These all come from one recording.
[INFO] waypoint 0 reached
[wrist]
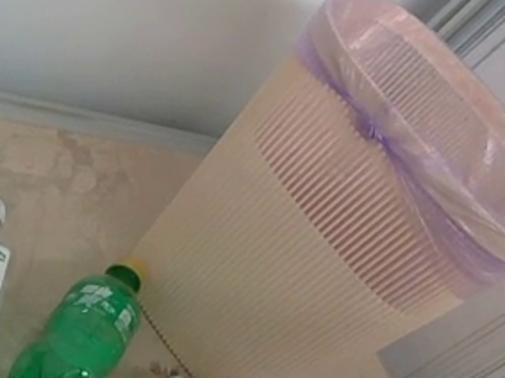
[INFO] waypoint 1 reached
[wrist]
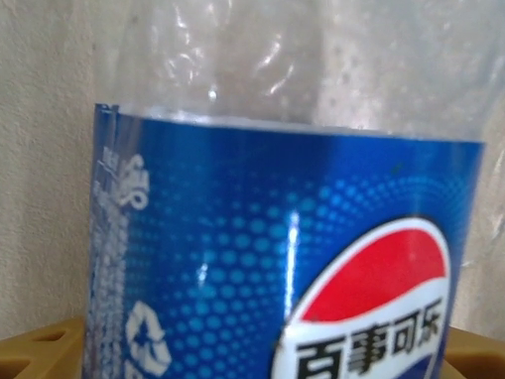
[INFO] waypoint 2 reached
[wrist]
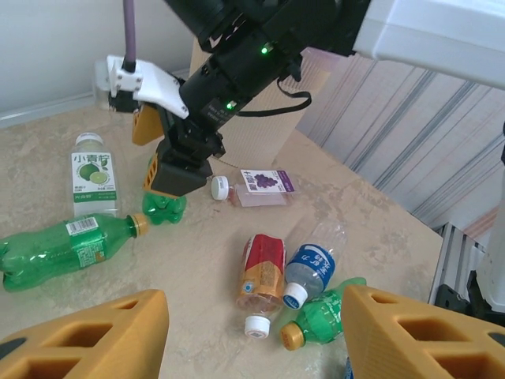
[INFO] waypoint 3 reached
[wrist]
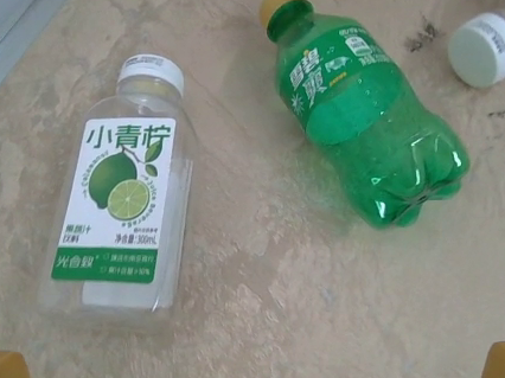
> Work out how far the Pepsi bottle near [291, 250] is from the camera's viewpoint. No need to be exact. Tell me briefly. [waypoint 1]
Looks like 5 centimetres.
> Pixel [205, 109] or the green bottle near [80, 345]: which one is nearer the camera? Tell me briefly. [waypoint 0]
the green bottle near [80, 345]
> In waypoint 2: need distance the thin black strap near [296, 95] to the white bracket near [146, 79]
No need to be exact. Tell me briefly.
About 24 centimetres, straight-line.
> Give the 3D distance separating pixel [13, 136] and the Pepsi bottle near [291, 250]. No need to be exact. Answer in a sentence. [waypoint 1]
The distance is about 7 centimetres.
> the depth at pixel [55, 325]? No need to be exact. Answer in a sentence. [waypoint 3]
Its depth is about 25 centimetres.
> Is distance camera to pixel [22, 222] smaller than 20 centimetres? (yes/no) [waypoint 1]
Yes
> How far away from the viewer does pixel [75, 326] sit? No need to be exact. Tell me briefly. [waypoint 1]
Estimated at 8 centimetres.
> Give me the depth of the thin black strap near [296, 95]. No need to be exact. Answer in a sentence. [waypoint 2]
I'd say 44 centimetres.
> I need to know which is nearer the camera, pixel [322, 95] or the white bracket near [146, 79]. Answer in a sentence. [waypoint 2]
The white bracket near [146, 79] sits closer.
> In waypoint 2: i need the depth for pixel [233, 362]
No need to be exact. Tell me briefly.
Roughly 37 centimetres.
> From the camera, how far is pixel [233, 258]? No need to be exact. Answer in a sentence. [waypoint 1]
It's 5 centimetres away.
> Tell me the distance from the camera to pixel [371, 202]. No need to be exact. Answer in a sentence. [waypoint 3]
Pixel [371, 202] sits about 22 centimetres away.
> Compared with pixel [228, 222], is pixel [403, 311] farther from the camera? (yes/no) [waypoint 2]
No
